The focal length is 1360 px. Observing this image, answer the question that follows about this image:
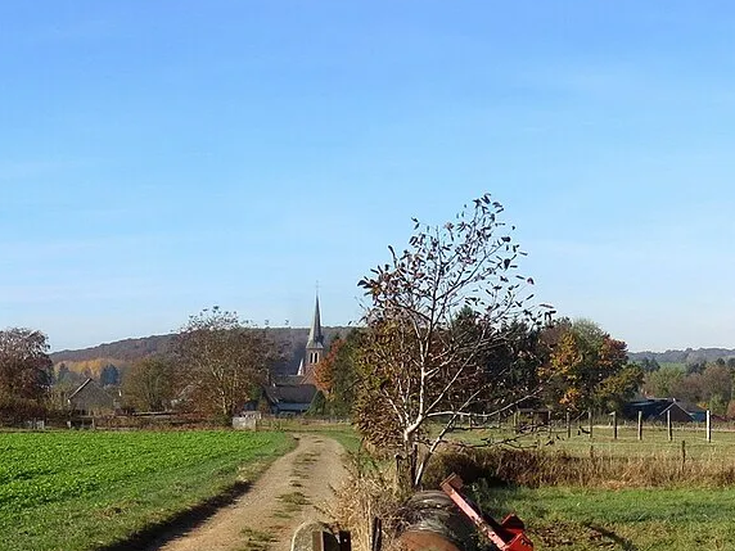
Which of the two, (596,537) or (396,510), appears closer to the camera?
(396,510)

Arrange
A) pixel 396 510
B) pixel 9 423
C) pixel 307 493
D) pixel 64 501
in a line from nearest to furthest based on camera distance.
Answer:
pixel 396 510 < pixel 64 501 < pixel 307 493 < pixel 9 423

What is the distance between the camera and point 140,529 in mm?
18662

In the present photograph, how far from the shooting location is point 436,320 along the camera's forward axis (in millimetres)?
18190

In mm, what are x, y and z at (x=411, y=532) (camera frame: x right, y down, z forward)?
(350, 2115, 11220)

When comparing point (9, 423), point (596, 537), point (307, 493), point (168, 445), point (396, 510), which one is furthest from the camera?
point (9, 423)

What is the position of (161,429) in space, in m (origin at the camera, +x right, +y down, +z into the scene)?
(-10.73, 7.98, 69.88)

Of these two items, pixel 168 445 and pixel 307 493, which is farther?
pixel 168 445

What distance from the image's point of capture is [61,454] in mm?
40836

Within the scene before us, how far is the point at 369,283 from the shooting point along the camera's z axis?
18.3 m

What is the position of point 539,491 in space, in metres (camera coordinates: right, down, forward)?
(3.36, 4.29, 27.25)

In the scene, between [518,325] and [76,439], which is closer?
[518,325]

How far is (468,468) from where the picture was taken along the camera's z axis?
88.8ft

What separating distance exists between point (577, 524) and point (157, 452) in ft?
86.0

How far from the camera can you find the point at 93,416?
251ft

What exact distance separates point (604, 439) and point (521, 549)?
46.1 m

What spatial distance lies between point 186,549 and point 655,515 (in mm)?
7929

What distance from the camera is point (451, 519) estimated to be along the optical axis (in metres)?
12.1

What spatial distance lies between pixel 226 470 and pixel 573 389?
10.9 m

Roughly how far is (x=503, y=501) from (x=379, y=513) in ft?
43.4

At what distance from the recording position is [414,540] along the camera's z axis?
11.1 m

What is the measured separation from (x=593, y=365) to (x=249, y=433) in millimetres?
20562

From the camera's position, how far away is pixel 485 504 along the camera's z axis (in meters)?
23.0
